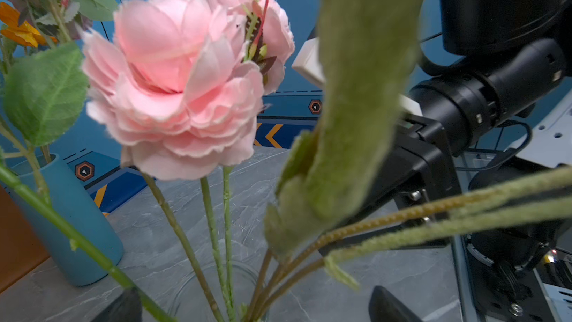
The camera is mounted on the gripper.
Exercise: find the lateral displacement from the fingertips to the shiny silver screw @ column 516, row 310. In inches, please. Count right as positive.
+12.5
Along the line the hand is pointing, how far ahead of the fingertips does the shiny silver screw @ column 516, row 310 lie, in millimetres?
115
